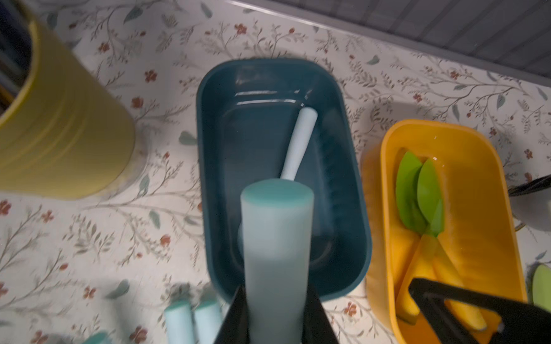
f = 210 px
[request] Compared with the spot at <180, 328>, is the spot at <59, 146> closer to the camera?
1) No
2) Yes
[reply] 2
[request] Compared with the spot at <443, 259>, is the spot at <32, 276> closer to the camera?
1) No
2) Yes
[reply] 2
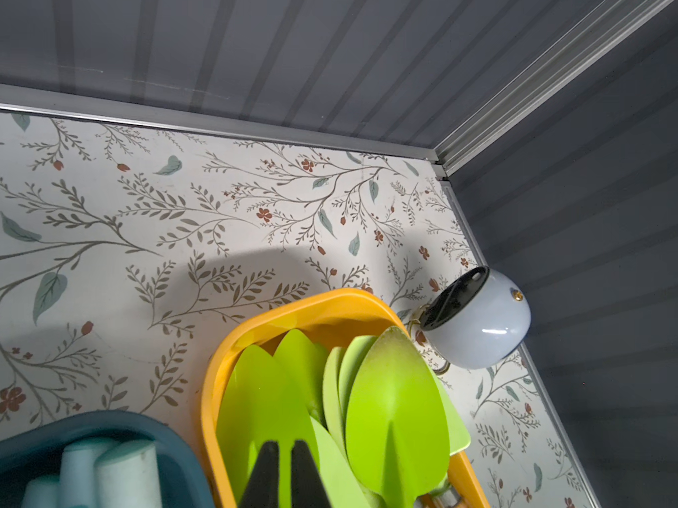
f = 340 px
[request] Compared with the spot at <618, 143>, is the spot at <535, 313> closer to the camera?
1) Yes
2) No
[reply] 2
[request] Compared with the spot at <226, 425>, is the spot at <483, 36> closer to the camera?
1) No
2) Yes
[reply] 1
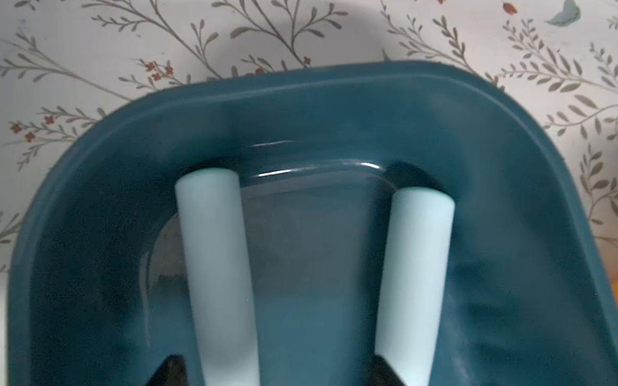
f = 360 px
[request] Compared with the spot at <333, 268>, is the spot at <511, 11> closer to the camera?
1) Yes
2) No
[reply] 2
[request] Compared with the spot at <99, 384>, is the spot at <61, 190> closer to the camera?
1) Yes
2) No
[reply] 1
